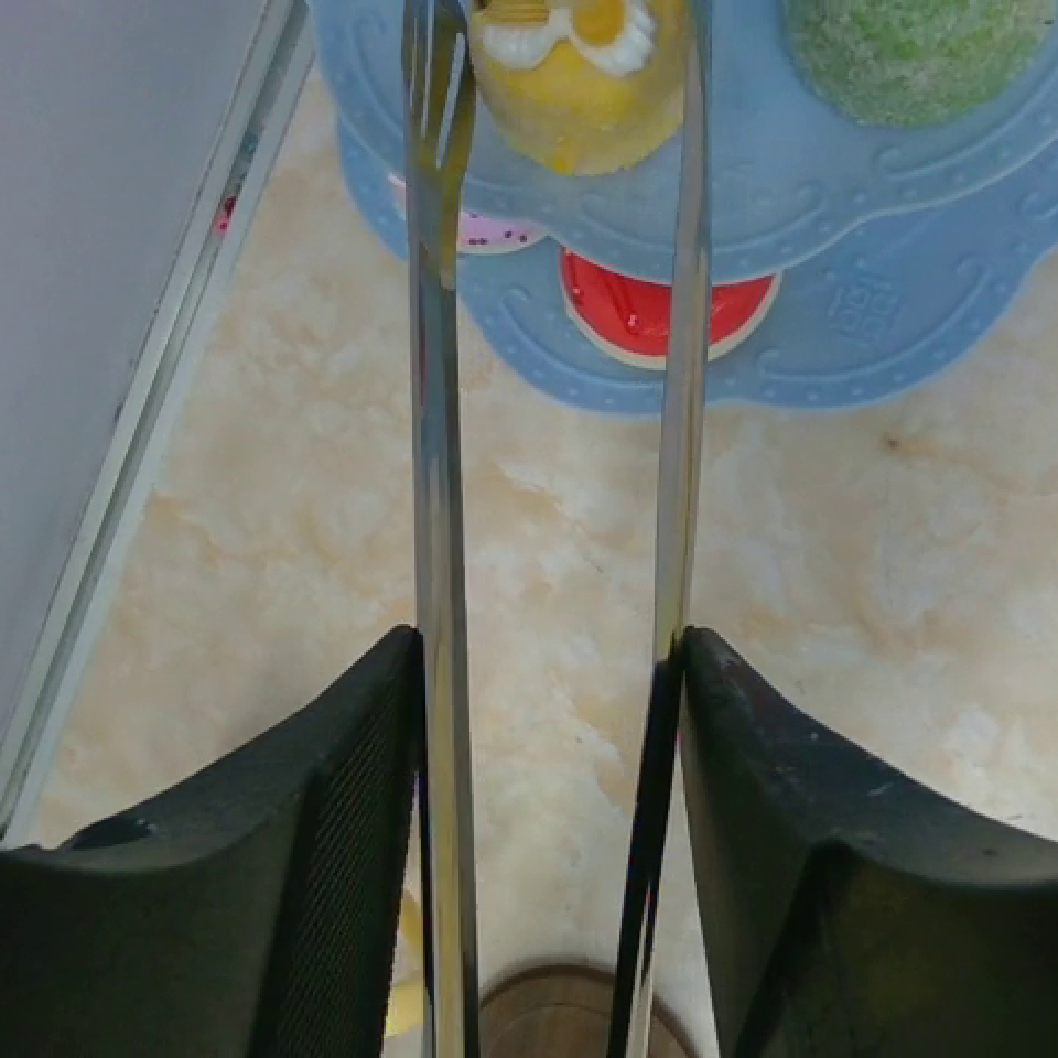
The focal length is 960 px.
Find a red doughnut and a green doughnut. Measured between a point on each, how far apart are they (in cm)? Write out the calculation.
Red doughnut: at (638, 309), depth ≈ 27.9 cm
Green doughnut: at (915, 45), depth ≈ 17.9 cm
Offset in the image plane ≈ 5.2 cm
Depth offset = 27.9 − 17.9 = 10.0 cm
Total distance = √(offset in the image plane² + depth offset²) = √(5.2² + 10.0²) = 11.3 cm
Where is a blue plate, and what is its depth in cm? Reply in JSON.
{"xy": [924, 245], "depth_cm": 28.7}
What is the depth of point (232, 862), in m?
0.062
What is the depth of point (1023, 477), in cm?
28.9
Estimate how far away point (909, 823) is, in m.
0.076
